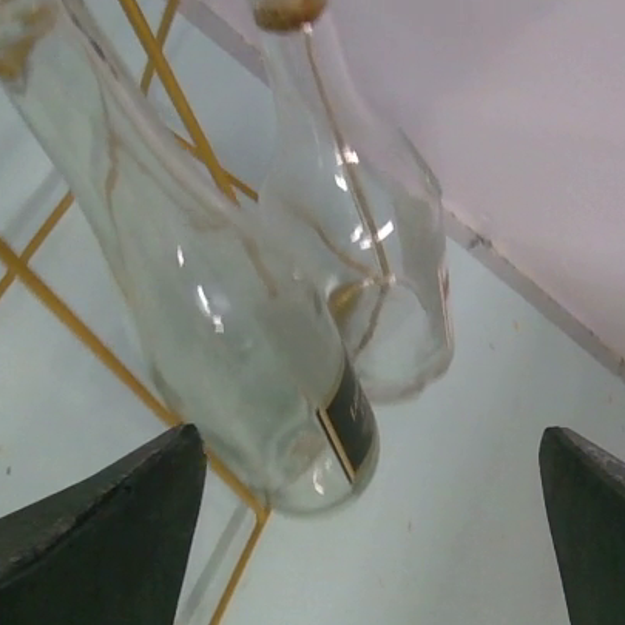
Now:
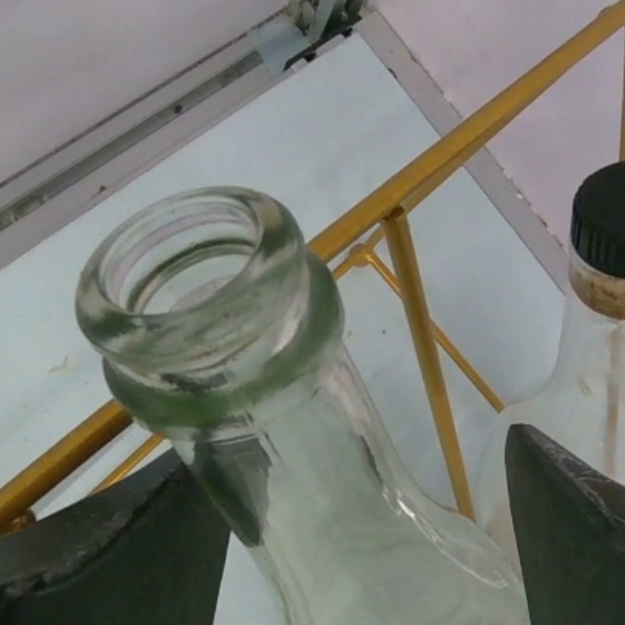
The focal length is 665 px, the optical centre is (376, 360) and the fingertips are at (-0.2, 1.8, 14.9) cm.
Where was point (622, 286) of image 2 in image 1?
[278, 0]
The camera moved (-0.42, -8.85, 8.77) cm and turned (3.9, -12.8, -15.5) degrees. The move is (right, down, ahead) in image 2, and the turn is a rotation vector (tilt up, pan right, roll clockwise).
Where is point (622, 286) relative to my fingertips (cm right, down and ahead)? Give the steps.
In image 1: (278, 0)
Lens distortion: small
Without the rotation = (278, 0) rotated by (-3.9, 12.8, 15.5) degrees = (518, 61)
Shift in y = 61 - 286 = -225 px
Pixels from centre = 61 - 360 = -299 px
Depth = (focal length * move down - pixels from centre * move ahead) / shift = (665 * (-8.85) - (-299) * 8.77) / (-225) = (-5885.25 - (-2622.23)) / (-225) = -3263.02 / (-225) = 14.5 cm
Right of the camera = (x - centre x) * depth / focal length = (622 - 376) * 14.5 / 665 = 5.4 cm
Down from the camera = (y - centre y) * depth / focal length = (286 - 360) * 14.5 / 665 = -1.6 cm
Offset = (right, down, depth) - fingertips = (5.4, -1.6, 14.5) - (-0.2, 1.8, 14.9) = (5.6, -3.4, -0.4) cm
Would the fingertips close on that exact spot? no
